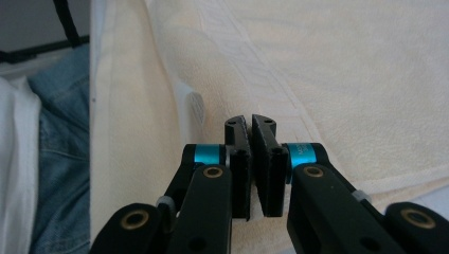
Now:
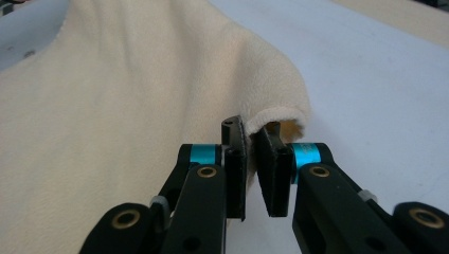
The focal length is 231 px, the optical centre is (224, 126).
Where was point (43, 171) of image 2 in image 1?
[257, 50]
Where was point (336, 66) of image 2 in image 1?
out of view
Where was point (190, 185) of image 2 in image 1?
on the gripper
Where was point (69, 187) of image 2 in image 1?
[290, 67]
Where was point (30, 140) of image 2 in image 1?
[233, 24]
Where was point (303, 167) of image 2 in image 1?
on the gripper
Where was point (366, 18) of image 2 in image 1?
out of view
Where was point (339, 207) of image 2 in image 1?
on the gripper
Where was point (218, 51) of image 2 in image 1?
out of view
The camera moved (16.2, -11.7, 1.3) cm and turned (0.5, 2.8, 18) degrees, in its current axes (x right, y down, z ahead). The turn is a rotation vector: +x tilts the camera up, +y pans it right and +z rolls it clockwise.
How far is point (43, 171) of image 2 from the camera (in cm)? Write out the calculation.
Same point in image 1: (257, 50)
Lens distortion: small
Without the rotation = (257, 50) rotated by (-0.5, -2.8, -18) degrees = (221, 48)
Shift in x = 221 − 43 = 178 px
Pixels from centre = 221 − 224 = -3 px
Depth = (focal length × move right − pixels from centre × move ahead) ÷ shift = (231 × 16.2 − (-3) × 1.3) ÷ 178 = (3742.2 − (-3.9)) ÷ 178 = 3746.1 ÷ 178 = 21.0 cm
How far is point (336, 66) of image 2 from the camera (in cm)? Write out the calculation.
Same point in image 1: out of view, so can't triangulate
Depth ≈ 21.0 cm
